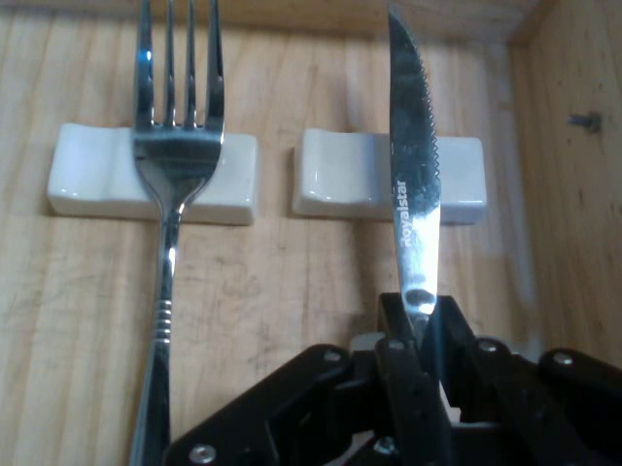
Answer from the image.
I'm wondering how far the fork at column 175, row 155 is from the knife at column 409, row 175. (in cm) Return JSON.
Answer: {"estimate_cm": 8.7}
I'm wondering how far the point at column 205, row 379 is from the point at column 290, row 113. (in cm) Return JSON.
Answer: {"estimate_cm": 11.6}
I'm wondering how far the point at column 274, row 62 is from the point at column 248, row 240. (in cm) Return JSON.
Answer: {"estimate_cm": 8.5}
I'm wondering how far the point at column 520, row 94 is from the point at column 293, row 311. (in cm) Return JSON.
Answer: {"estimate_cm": 14.2}
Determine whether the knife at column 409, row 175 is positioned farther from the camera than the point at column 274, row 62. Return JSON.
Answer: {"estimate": false}
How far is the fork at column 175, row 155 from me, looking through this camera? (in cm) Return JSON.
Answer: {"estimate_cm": 21.7}
